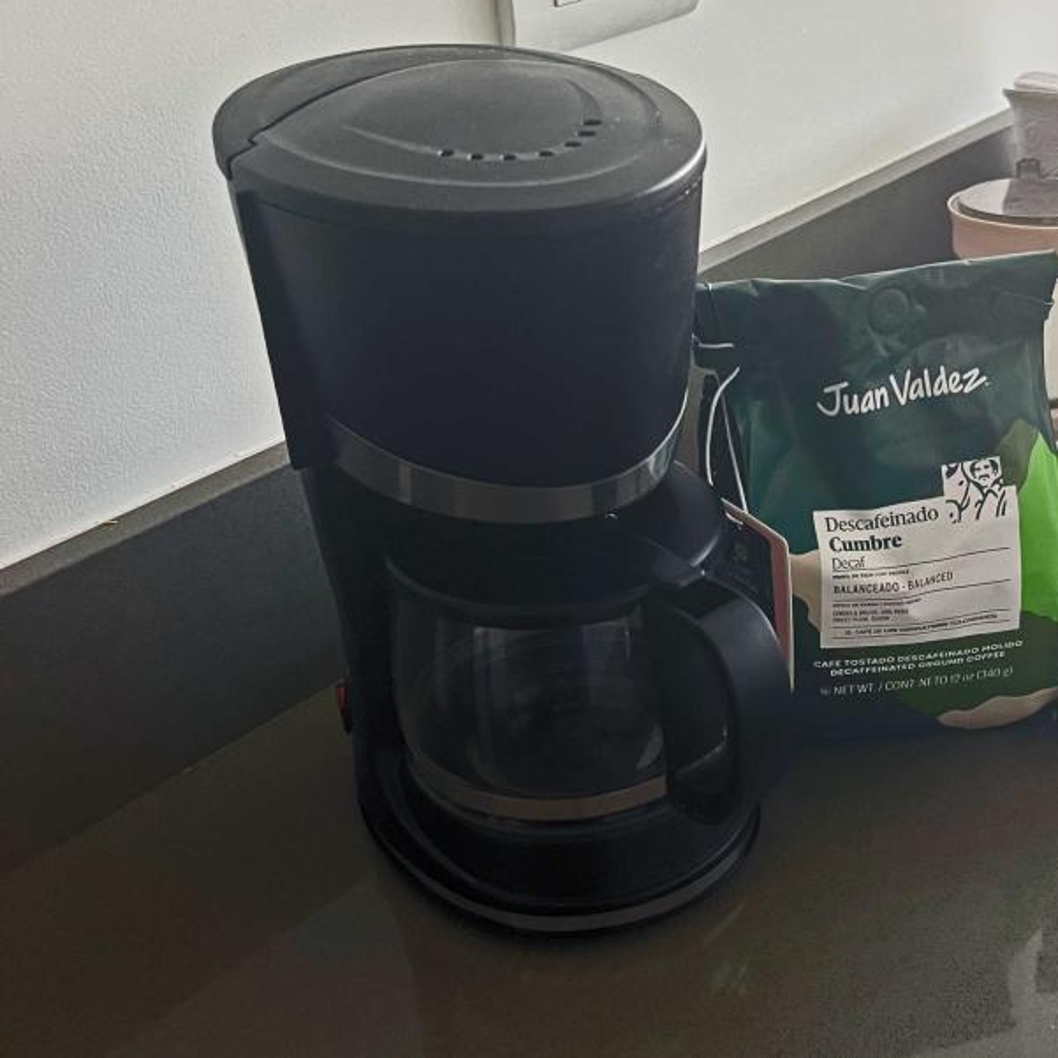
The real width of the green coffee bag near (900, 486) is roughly 122 millimeters.
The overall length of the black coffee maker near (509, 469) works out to 314 millimeters.
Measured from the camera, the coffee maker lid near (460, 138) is 835 millimeters away.
